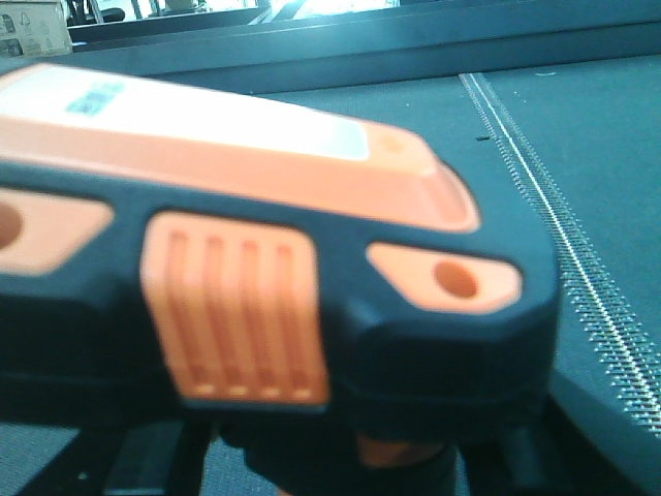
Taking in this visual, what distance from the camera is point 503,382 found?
67mm

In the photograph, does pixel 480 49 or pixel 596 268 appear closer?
pixel 596 268

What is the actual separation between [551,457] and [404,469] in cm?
2.2

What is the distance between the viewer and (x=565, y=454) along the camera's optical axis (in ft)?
0.252

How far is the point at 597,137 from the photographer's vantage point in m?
0.448

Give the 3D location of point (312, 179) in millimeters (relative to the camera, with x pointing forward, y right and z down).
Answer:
(67, -2, -7)

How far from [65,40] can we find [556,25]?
0.744 metres

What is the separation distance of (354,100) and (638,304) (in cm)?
39.9

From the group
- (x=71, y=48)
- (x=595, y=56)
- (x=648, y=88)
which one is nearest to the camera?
(x=648, y=88)

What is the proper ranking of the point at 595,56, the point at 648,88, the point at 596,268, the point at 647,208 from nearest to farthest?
the point at 596,268 → the point at 647,208 → the point at 648,88 → the point at 595,56

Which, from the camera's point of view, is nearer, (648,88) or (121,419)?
(121,419)

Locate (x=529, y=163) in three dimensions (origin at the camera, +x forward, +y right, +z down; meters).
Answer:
(0.418, 0.164, -0.054)

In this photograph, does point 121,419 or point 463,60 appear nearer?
point 121,419

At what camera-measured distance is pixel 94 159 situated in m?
0.061

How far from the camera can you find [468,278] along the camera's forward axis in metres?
0.060

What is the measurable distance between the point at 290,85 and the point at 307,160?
62.7 cm

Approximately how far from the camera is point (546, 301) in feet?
0.190

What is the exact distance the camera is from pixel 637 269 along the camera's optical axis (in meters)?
0.296

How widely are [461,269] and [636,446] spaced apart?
0.116 feet

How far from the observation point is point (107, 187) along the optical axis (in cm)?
5.8

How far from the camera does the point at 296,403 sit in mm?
75

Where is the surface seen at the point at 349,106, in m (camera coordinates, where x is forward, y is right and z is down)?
(0.582, 0.025, -0.141)

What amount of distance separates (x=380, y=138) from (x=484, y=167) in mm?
372
